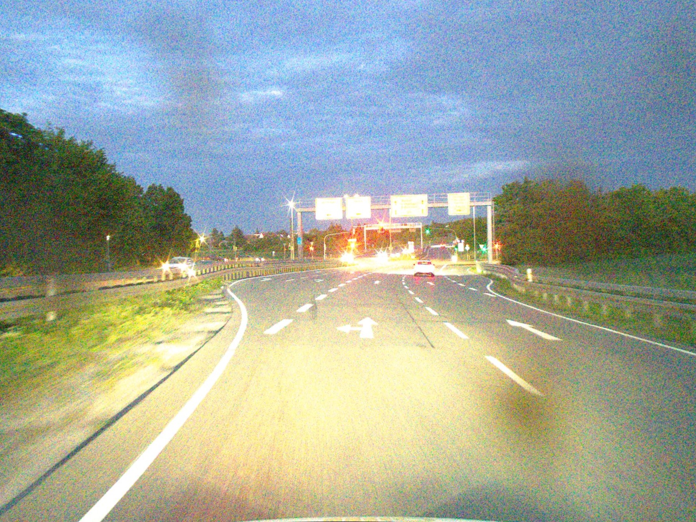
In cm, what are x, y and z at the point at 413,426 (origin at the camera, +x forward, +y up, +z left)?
(642, -144, -59)

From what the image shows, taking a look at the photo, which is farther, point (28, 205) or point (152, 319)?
point (28, 205)

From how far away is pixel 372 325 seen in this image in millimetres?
16336

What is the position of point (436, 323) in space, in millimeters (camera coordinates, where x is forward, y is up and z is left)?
(16687, -1421, -2094)

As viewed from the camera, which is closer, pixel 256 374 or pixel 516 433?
pixel 516 433

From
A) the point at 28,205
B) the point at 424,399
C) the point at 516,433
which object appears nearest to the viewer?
the point at 516,433

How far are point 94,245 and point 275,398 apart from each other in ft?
156

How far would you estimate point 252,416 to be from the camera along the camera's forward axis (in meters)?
6.75

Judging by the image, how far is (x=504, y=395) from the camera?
317 inches

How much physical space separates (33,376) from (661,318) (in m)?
15.9

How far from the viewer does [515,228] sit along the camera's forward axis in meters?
78.1

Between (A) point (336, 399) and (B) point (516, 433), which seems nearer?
(B) point (516, 433)

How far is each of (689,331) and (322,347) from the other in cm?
758

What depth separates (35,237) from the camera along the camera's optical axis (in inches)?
1711

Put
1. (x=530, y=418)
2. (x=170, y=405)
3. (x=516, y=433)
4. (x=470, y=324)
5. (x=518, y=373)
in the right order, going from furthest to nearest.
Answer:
(x=470, y=324), (x=518, y=373), (x=170, y=405), (x=530, y=418), (x=516, y=433)

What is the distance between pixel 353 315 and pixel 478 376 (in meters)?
9.87

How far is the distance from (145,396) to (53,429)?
6.36 ft

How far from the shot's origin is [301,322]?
55.1ft

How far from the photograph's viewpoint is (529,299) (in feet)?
92.8

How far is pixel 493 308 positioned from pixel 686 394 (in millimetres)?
14685

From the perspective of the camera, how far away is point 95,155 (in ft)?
166

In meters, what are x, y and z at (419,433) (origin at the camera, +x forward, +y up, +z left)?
(6.20, -1.45, -0.63)

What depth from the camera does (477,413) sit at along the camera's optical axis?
6.94m
